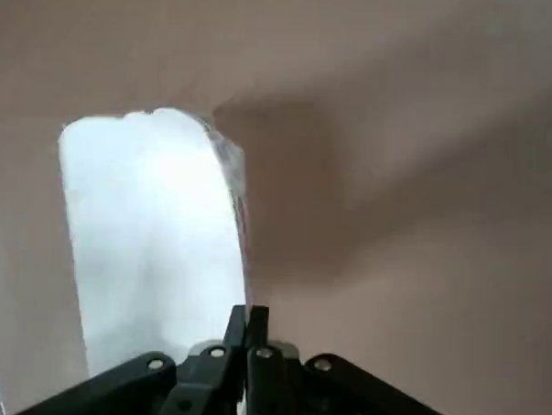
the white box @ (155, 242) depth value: 19 cm
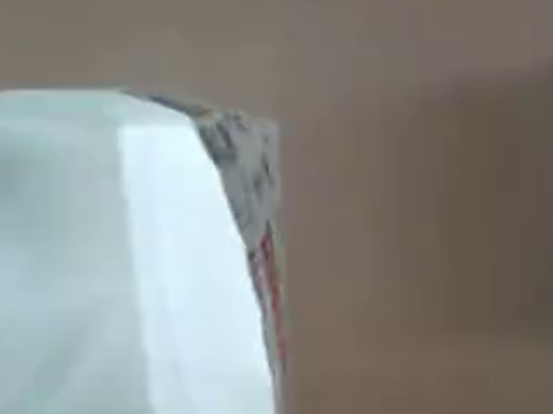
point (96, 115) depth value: 19 cm
